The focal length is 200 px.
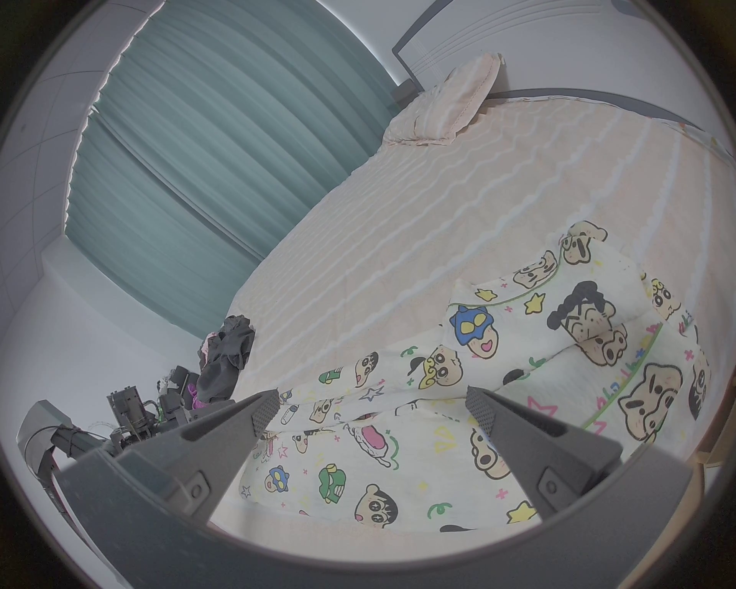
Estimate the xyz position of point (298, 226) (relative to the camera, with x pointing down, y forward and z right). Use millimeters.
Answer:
(-431, 1173, -432)

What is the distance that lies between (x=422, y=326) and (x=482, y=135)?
51.3 cm

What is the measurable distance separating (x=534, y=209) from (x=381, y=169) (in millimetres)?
679

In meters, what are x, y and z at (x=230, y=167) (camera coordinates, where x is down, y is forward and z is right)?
(-0.936, 1.118, -1.005)

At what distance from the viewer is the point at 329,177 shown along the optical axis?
1347 mm

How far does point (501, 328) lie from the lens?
142 millimetres

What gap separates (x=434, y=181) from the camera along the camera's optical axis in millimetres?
390

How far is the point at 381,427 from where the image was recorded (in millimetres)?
167

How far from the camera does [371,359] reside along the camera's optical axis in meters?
0.231

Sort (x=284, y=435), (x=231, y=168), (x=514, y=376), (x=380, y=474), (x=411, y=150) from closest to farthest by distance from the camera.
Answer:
(x=514, y=376) → (x=380, y=474) → (x=284, y=435) → (x=411, y=150) → (x=231, y=168)

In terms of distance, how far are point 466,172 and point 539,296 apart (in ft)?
1.035

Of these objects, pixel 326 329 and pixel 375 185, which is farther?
pixel 375 185

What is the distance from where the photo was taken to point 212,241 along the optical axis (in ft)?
4.657

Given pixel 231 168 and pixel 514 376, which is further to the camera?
pixel 231 168

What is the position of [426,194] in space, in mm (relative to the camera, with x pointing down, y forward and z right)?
(-212, 382, 123)

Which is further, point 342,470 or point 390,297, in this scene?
point 390,297

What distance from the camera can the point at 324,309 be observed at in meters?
0.394

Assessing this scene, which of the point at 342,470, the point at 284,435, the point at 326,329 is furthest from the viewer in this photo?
the point at 326,329

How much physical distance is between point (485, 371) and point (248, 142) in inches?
67.94

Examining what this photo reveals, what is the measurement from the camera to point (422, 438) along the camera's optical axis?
5.52 inches

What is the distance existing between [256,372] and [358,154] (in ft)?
4.933

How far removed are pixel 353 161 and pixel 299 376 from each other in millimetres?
1499

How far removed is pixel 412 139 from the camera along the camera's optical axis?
0.652m
